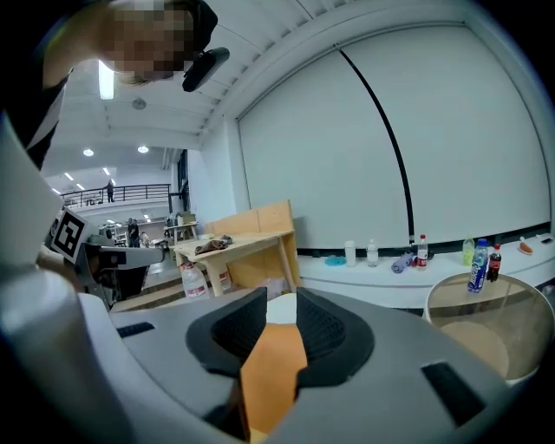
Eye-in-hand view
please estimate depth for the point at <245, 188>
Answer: 72 in
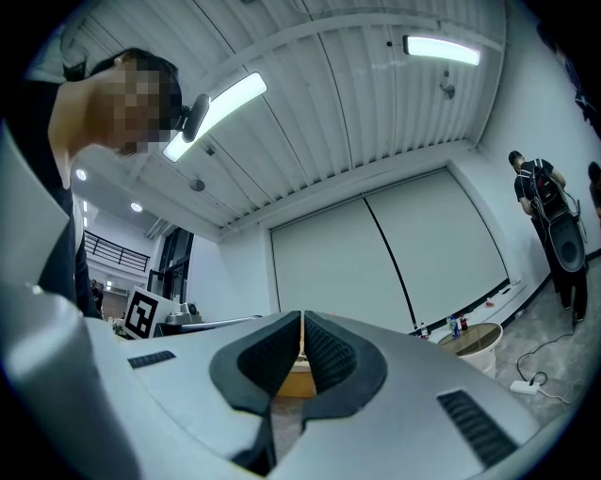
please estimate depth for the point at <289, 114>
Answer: 50 in
